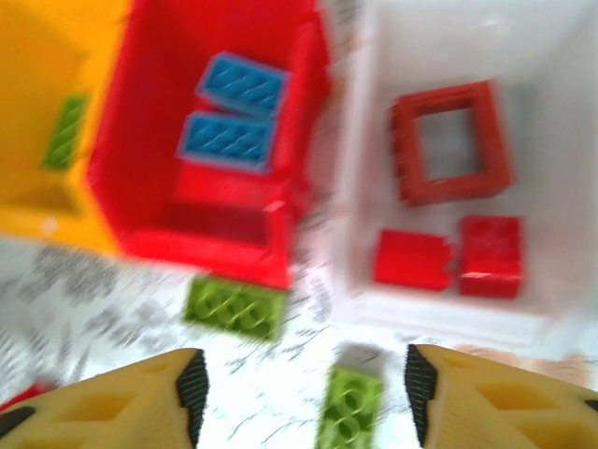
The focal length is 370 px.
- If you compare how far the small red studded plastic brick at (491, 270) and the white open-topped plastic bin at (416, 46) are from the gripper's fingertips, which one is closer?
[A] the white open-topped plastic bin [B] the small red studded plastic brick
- B
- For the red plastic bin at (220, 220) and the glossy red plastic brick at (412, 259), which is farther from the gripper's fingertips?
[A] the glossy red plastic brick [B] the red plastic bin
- B
